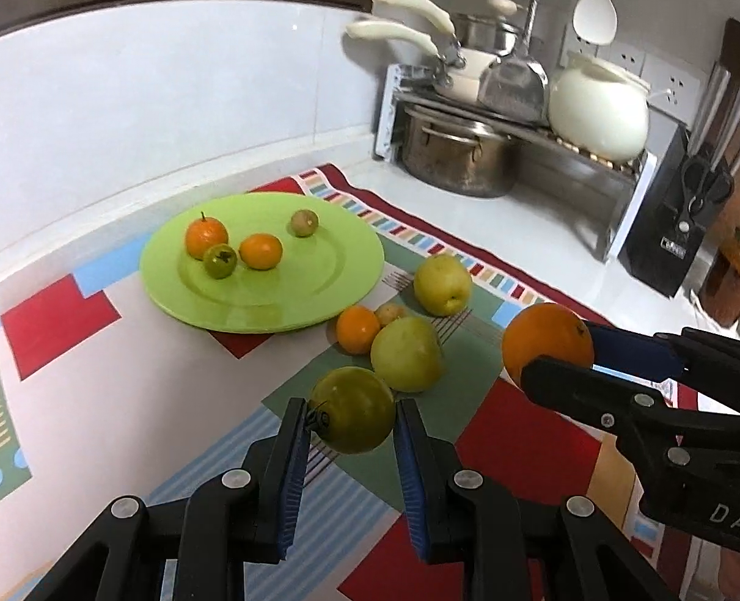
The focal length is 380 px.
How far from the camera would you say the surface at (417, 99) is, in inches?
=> The depth is 19.5 inches.
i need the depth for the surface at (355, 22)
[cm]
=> I'd estimate 39.7 centimeters.
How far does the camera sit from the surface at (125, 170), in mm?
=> The surface at (125, 170) sits about 295 millimeters away.
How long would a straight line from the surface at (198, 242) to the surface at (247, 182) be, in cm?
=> roughly 14.4 centimeters
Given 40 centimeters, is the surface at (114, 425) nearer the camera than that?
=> Yes.
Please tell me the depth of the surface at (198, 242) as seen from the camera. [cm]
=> About 30.4 centimeters from the camera.
